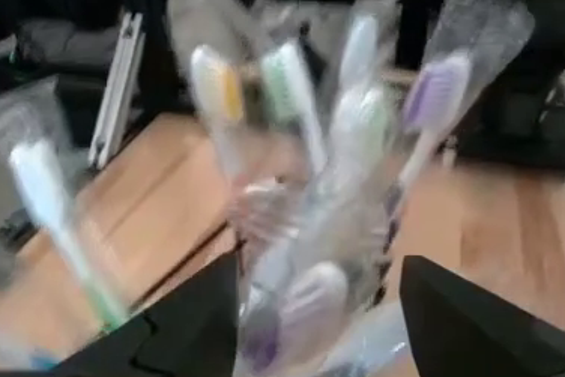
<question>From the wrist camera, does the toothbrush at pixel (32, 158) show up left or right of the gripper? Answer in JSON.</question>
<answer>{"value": "left"}</answer>
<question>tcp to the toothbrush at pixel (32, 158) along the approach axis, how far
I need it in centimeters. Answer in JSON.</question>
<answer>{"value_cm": 5.6}</answer>
